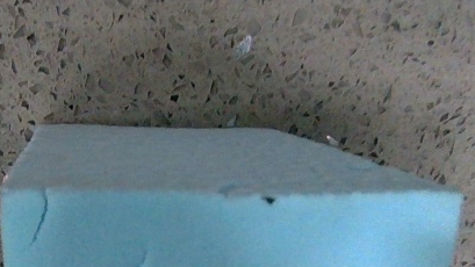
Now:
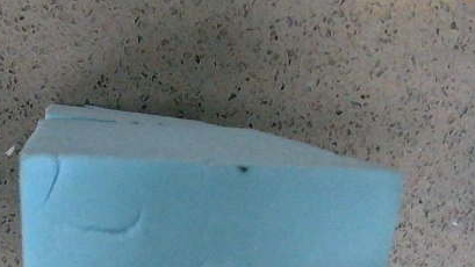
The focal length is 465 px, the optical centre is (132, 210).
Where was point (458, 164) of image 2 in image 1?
out of view
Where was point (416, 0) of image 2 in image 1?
out of view
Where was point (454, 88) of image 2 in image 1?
out of view
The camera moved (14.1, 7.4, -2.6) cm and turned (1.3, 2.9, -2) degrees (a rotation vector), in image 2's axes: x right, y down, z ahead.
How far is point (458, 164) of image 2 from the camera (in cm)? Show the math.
Same point in image 1: out of view, so can't triangulate
Depth by eye ~ 20.5 cm
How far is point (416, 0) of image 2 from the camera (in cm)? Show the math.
Same point in image 1: out of view, so can't triangulate
Depth by eye ~ 18.6 cm
